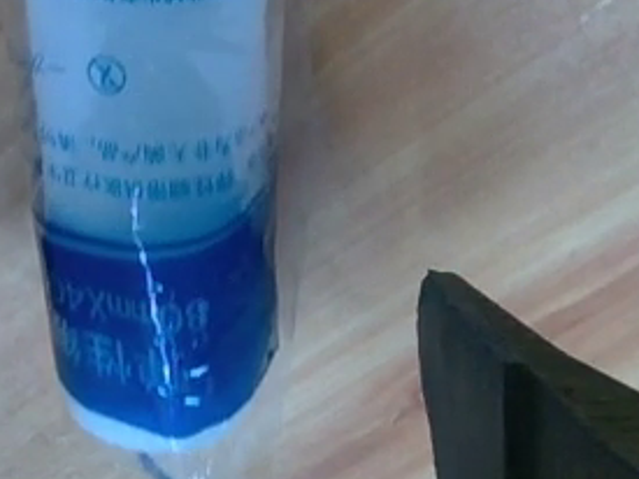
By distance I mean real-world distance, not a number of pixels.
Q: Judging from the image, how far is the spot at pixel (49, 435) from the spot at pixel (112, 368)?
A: 55 mm.
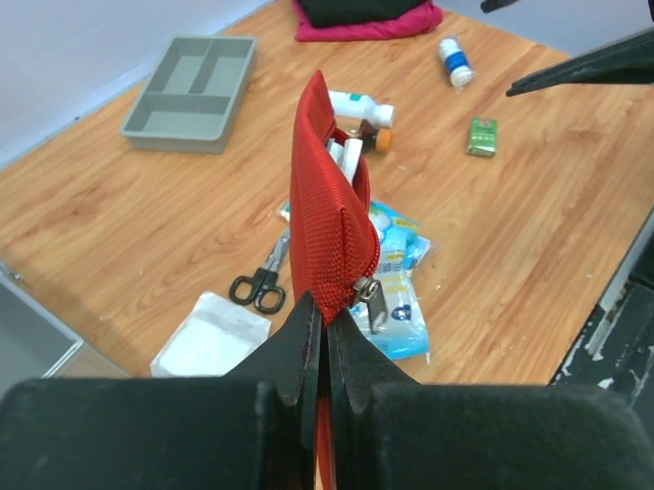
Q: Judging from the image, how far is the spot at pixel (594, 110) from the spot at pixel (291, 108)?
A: 430 mm.
